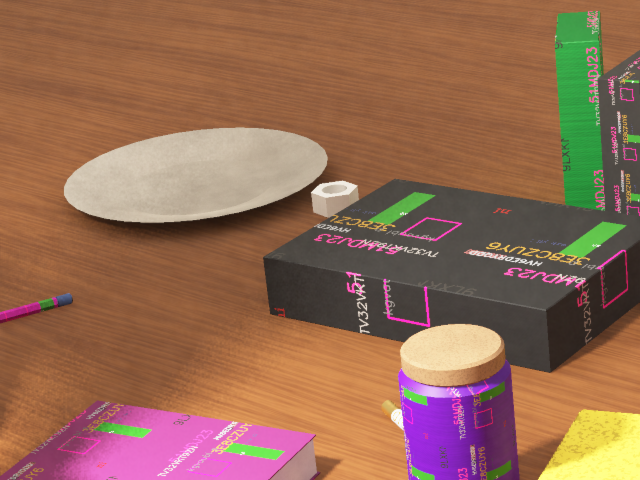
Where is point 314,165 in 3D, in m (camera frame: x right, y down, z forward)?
(-0.005, -0.073, 2.027)

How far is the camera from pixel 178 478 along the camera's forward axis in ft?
4.667

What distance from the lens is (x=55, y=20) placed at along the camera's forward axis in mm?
2701

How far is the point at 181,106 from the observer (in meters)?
2.302

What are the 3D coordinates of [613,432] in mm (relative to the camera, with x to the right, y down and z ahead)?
(201, 132, 1413)

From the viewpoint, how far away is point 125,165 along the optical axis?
2102mm

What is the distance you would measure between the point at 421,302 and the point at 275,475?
0.267m

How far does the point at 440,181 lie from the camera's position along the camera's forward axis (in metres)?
1.995

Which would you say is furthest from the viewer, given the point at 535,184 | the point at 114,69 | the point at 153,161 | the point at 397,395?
the point at 114,69

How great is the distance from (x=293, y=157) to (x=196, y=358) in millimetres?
437

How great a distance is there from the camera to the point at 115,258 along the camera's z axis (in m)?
1.899

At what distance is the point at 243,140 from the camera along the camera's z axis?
212.9cm

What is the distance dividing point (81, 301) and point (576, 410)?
499mm

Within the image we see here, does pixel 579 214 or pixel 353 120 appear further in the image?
pixel 353 120

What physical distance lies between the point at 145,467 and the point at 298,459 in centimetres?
10.7

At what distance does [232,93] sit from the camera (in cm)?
232.7

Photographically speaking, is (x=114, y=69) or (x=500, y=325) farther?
(x=114, y=69)
